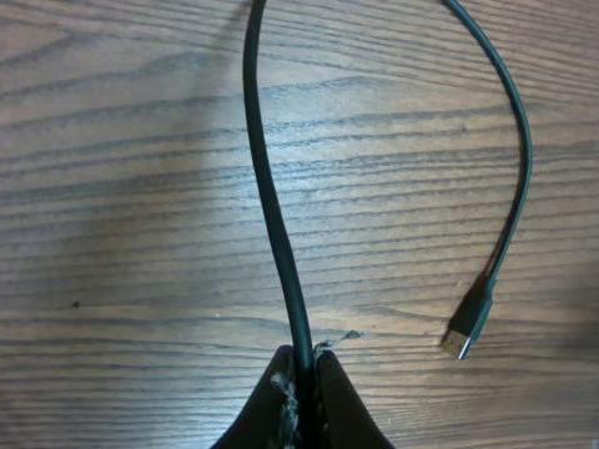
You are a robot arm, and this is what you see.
Query: Depth of point column 396, row 127 from the viewer? Report lengths in cm. Answer in JSON.
Result: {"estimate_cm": 21}
Query: What's the as-the-crow-flies distance from point column 504, row 120 to point column 150, row 86? Report lengths in cm. Answer in JSON.
Result: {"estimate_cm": 19}
Query: what is the distance from camera to point column 558, row 236 minus the distance to point column 150, row 86
Report lengths in cm. Answer in JSON.
Result: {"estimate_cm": 6}
Query: Say how far point column 423, row 270 is from point column 86, row 120. Report lengths in cm. Answer in JSON.
Result: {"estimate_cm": 18}
